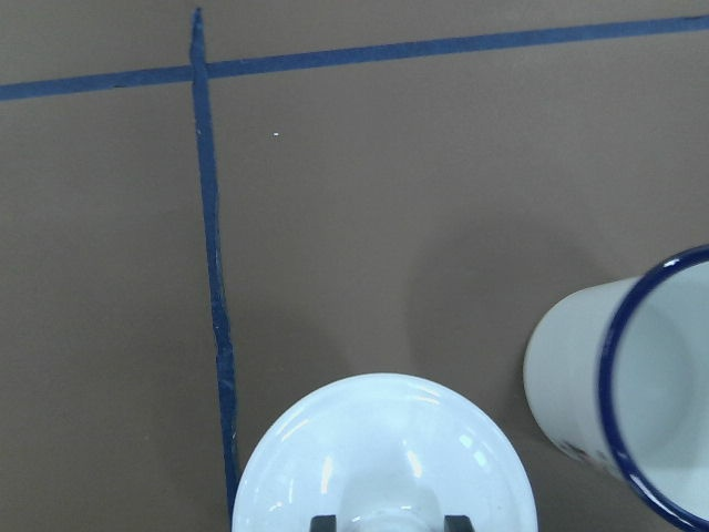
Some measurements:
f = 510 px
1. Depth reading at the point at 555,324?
10.0 inches
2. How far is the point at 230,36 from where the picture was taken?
11.9 inches
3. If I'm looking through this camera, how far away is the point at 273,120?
11.6 inches
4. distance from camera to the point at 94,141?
11.5 inches
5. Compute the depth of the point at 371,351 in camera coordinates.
11.0 inches
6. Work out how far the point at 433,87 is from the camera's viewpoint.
11.8 inches
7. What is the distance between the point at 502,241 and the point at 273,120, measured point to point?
5.8 inches
